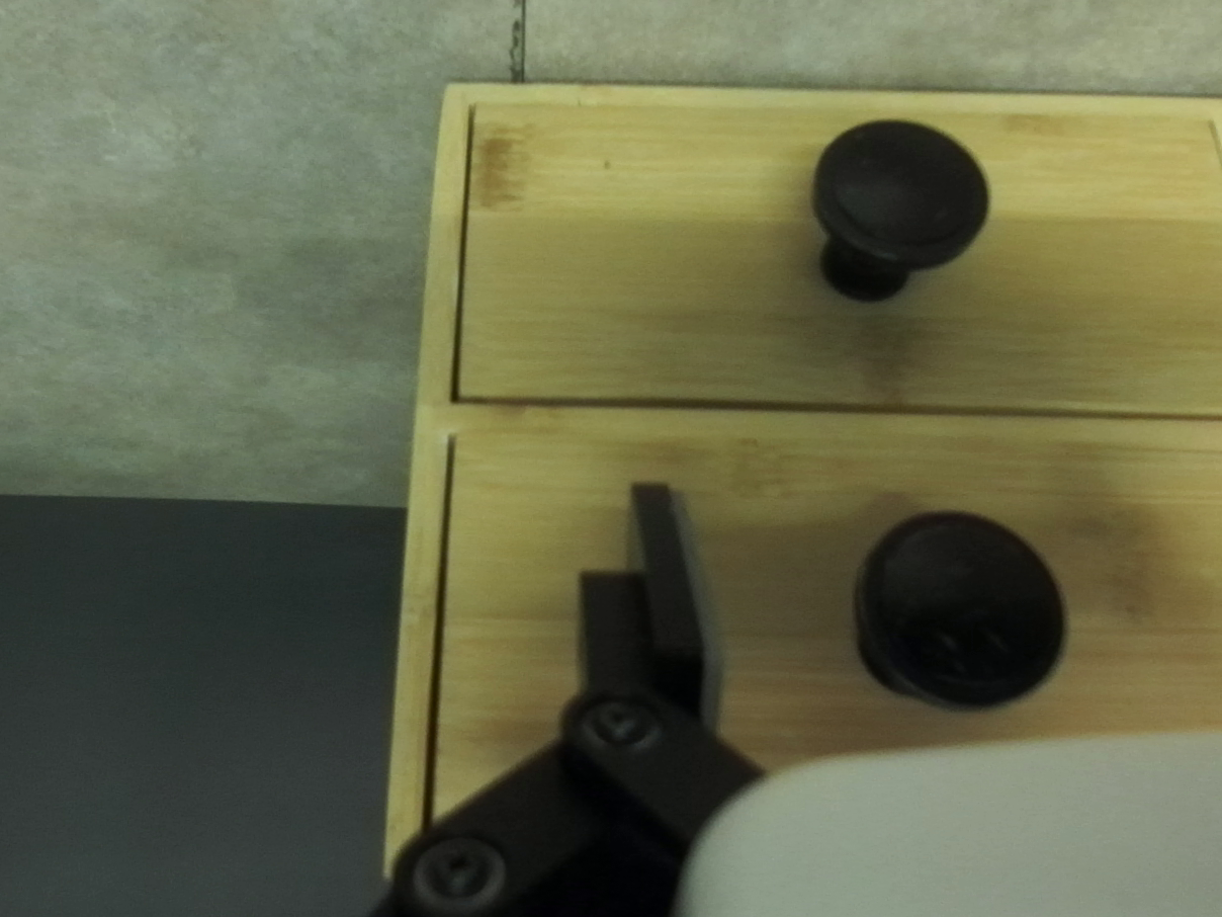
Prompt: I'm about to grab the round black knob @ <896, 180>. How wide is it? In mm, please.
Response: 30

